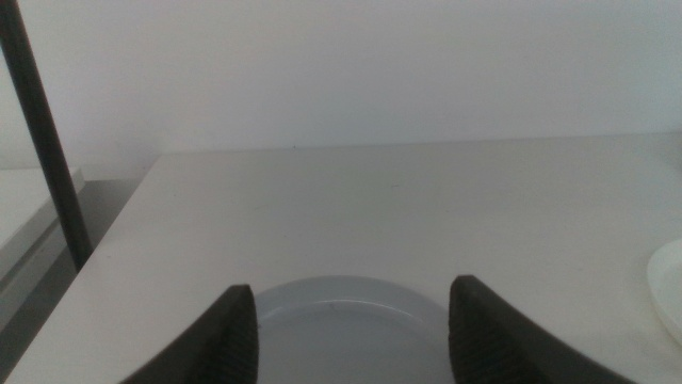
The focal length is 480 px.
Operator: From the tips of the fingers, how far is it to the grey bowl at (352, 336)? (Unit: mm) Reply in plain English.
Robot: Straight-line range from the fingertips to the grey bowl at (352, 336): 236 mm.
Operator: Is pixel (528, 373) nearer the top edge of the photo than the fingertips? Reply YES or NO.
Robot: NO.
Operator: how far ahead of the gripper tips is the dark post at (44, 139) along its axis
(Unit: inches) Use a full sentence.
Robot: Along the gripper's pointing direction, the dark post at (44, 139) lies ahead of the fingertips by 11.2 in.
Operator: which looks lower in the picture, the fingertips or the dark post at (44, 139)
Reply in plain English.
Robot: In the picture, the fingertips appear lower than the dark post at (44, 139).
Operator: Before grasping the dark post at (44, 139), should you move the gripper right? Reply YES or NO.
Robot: NO
